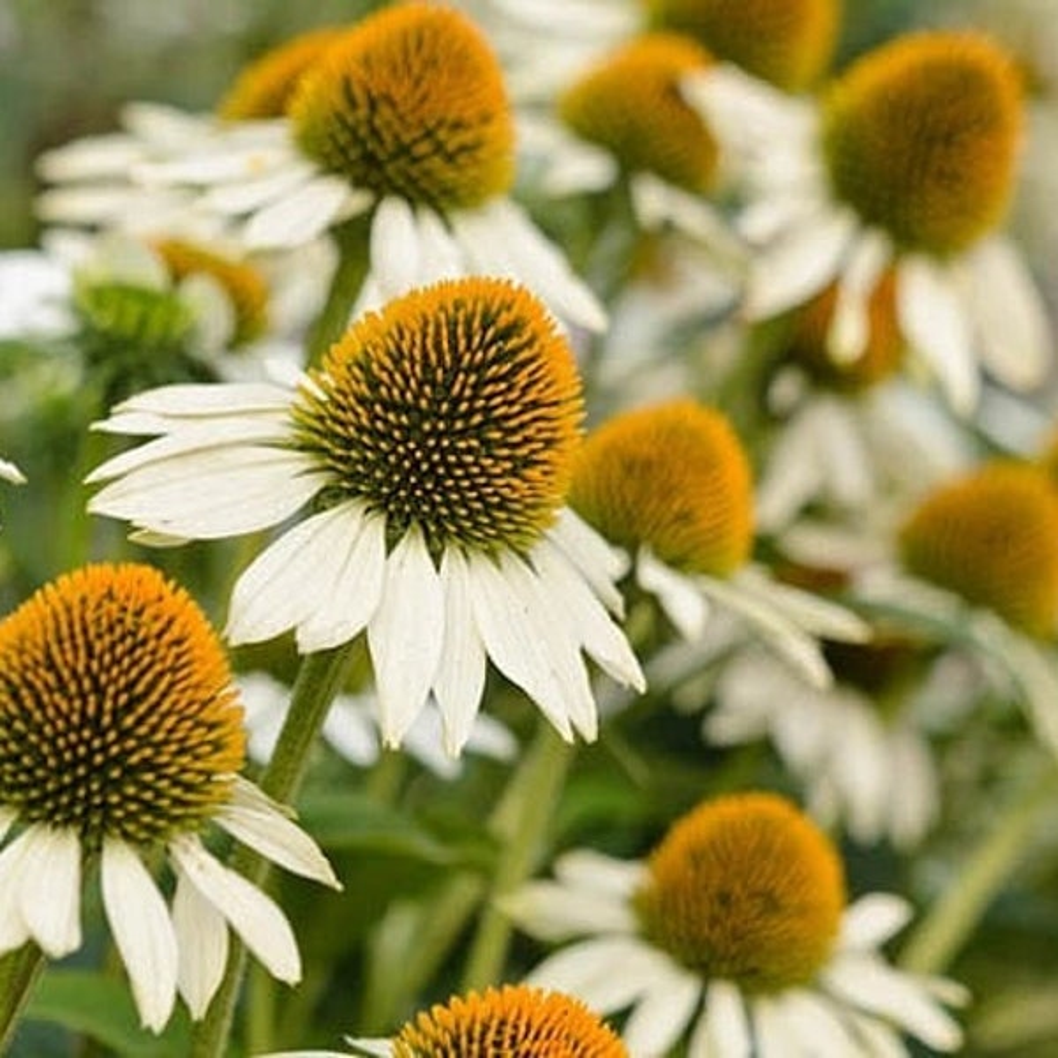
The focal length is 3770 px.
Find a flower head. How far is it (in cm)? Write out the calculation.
Location: (399, 506)
Edge pixels: (129, 401), (616, 602)
Span in pixels = sqrt((616 - 129)**2 + (602 - 401)**2) = 527 px
Physical span ~ 6.8 cm
Depth = focal length * physical span / span in pixels = 3770 * 6.8 / 527 = 48.6 cm
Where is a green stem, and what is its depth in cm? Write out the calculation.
Location: (283, 790)
Edge pixels: (201, 1055), (325, 653)
Span in pixels = sqrt((325 - 201)**2 + (1055 - 653)**2) = 421 px
Physical span ~ 5.2 cm
Depth = focal length * physical span / span in pixels = 3770 * 5.2 / 421 = 46.6 cm
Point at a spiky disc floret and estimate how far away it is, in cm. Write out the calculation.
Location: (452, 413)
Edge pixels: (304, 395), (579, 431)
Span in pixels = sqrt((579 - 304)**2 + (431 - 395)**2) = 277 px
Physical span ~ 3.6 cm
Depth = focal length * physical span / span in pixels = 3770 * 3.6 / 277 = 49.0 cm
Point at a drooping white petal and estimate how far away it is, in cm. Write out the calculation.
Location: (212, 492)
Edge pixels: (89, 506), (320, 480)
Span in pixels = sqrt((320 - 89)**2 + (506 - 480)**2) = 232 px
Physical span ~ 2.9 cm
Depth = focal length * physical span / span in pixels = 3770 * 2.9 / 232 = 47.1 cm
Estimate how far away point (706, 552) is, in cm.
58.6
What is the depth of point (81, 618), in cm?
45.7
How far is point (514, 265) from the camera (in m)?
0.580
